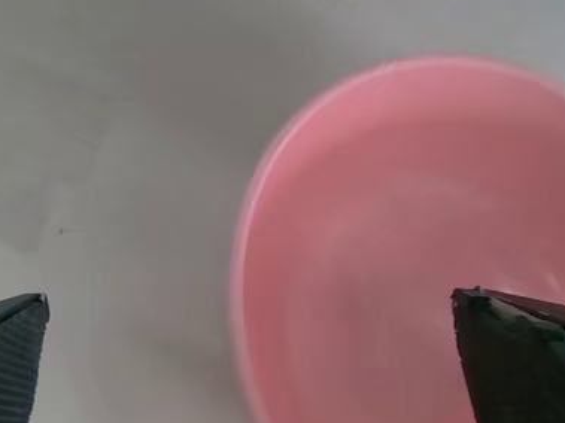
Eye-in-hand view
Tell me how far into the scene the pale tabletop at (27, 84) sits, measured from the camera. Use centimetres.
around 16.8 centimetres
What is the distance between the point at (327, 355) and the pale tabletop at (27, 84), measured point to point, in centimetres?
around 11.7 centimetres
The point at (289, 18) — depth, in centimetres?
around 20.6 centimetres
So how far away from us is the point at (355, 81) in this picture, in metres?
around 0.147 metres
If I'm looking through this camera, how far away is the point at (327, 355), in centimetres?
around 15.9 centimetres
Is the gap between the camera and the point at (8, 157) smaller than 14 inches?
yes
